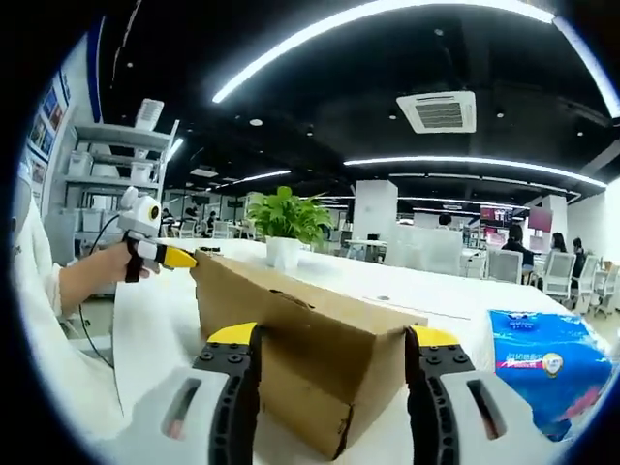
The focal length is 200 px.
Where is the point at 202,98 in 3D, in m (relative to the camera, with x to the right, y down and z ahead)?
(-1.856, -2.081, 2.127)

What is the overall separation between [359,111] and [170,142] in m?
2.498

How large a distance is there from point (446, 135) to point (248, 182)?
4.844 m

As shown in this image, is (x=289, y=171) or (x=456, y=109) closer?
(x=456, y=109)

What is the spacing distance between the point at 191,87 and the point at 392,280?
332.6cm

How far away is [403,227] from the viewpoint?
121.2cm

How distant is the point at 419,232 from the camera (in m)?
1.142

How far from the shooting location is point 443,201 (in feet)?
15.657

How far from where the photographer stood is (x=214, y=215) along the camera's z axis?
501.2 centimetres

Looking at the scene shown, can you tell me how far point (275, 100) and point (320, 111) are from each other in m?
0.693

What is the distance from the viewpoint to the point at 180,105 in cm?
213.4

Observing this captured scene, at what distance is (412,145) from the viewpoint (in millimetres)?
3168

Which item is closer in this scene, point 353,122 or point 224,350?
point 224,350

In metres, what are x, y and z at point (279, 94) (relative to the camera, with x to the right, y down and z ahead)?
(-0.642, -1.956, 2.267)

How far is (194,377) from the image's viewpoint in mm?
49

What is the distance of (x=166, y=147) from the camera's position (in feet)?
5.244

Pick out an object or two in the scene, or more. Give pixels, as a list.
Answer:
- blue tissue pack (539,363)

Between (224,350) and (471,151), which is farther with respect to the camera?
(471,151)
